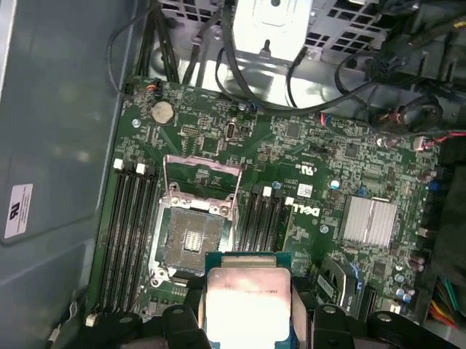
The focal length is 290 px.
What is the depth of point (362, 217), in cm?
26.6
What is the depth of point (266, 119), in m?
0.27
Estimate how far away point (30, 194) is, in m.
0.17
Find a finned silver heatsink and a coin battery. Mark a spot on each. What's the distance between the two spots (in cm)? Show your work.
Finned silver heatsink: pixel (370, 220), depth ≈ 26.7 cm
Coin battery: pixel (162, 110), depth ≈ 26.5 cm
Difference in the image plane ≈ 21.9 cm
Depth difference = 26.7 - 26.5 = 0.2 cm
Total distance = sqrt(difference in the image plane^2 + depth difference^2) = sqrt(21.9^2 + 0.2^2) = 21.9 cm
